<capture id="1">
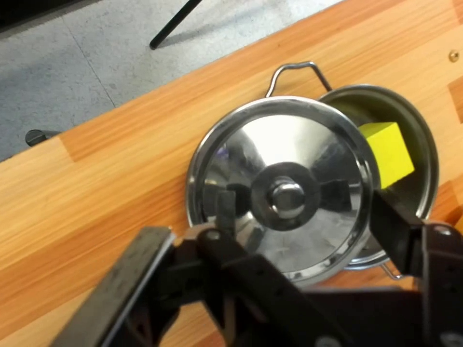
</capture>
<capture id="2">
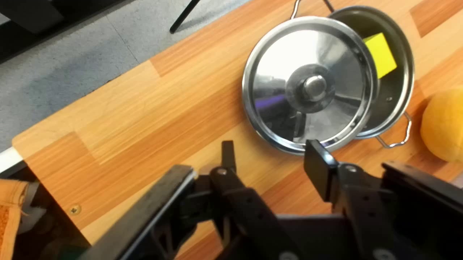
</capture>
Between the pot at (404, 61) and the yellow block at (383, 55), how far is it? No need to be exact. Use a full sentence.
The distance from the yellow block at (383, 55) to the pot at (404, 61) is 19 millimeters.
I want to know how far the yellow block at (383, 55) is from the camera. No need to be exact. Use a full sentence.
The depth of the yellow block at (383, 55) is 204 millimeters.
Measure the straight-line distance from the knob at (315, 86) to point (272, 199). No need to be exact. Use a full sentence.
A string stretched from the knob at (315, 86) to point (272, 199) would measure 100 millimeters.
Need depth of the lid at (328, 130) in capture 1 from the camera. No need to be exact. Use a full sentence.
From where the picture was taken, the lid at (328, 130) in capture 1 is about 169 millimeters away.
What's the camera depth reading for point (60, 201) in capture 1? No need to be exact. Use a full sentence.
The photo places point (60, 201) in capture 1 at a depth of 185 millimeters.
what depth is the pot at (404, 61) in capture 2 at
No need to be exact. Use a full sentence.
Looking through the camera, the pot at (404, 61) in capture 2 is about 208 millimeters away.
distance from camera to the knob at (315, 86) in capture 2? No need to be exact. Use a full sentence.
From the lens, the knob at (315, 86) in capture 2 is about 190 millimeters away.
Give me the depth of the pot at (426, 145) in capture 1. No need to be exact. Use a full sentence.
The distance from the camera to the pot at (426, 145) in capture 1 comes out to 191 millimeters.
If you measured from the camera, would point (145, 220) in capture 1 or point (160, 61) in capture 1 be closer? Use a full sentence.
For point (145, 220) in capture 1 versus point (160, 61) in capture 1, closer to the camera is point (145, 220) in capture 1.
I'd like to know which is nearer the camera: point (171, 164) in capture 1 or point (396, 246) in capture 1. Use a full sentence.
The nearer to the camera, of point (171, 164) in capture 1 and point (396, 246) in capture 1, is point (396, 246) in capture 1.
